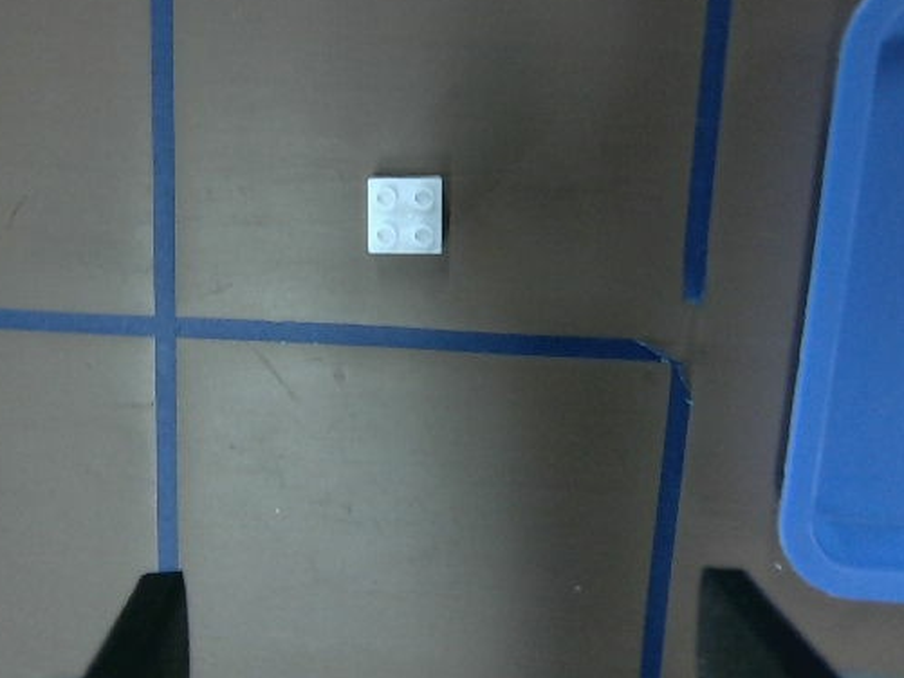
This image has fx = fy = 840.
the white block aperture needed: 1.2 in.
